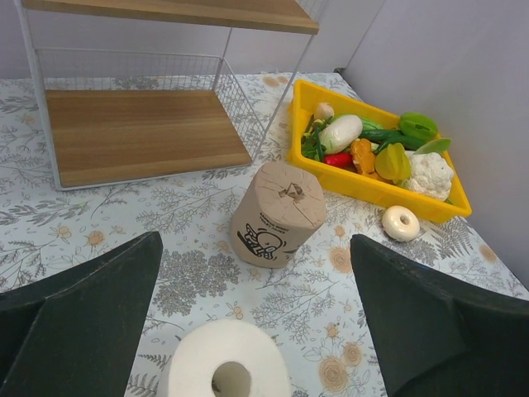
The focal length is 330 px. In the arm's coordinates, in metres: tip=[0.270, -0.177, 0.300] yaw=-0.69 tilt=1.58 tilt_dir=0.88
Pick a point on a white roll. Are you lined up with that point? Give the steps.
White roll: at (228, 353)
Spot straight below the gripper: (185, 347)
Gap right in the picture ≈ 0.038 m
Gap up in the picture ≈ -0.002 m
Picture right, in the arm's axes = (cos(yaw), sin(yaw)) = (cos(-0.69), sin(-0.69)) = (0.771, -0.637)
Picture up, in the arm's axes = (-sin(yaw), cos(yaw)) = (0.637, 0.771)
Move = gap right · picture right + gap up · picture up = 0.038 · (0.771, -0.637) + (-0.002) · (0.637, 0.771) = (0.028, -0.026) m
Goal = tip + move = (0.270, -0.177) + (0.028, -0.026) = (0.298, -0.203) m
Length of the move = √(0.028² + (-0.026)²) = 0.038 m
Lined up (within 0.02 m)? 0.038 ≥ 0.02, so no
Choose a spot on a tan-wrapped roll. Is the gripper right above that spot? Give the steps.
Tan-wrapped roll: at (279, 212)
Spot straight below the gripper: (185, 347)
Gap right in the picture ≈ 0.086 m
Gap up in the picture ≈ 0.157 m
Picture right, in the arm's axes = (cos(yaw), sin(yaw)) = (cos(-0.69), sin(-0.69)) = (0.771, -0.637)
Picture up, in the arm's axes = (-sin(yaw), cos(yaw)) = (0.637, 0.771)
Move = gap right · picture right + gap up · picture up = 0.086 · (0.771, -0.637) + 0.157 · (0.637, 0.771) = (0.166, 0.066) m
Goal = tip + move = (0.270, -0.177) + (0.166, 0.066) = (0.436, -0.111) m
Length of the move = √(0.166² + 0.066²) = 0.179 m
Lined up (within 0.02 m)? 0.179 ≥ 0.02, so no
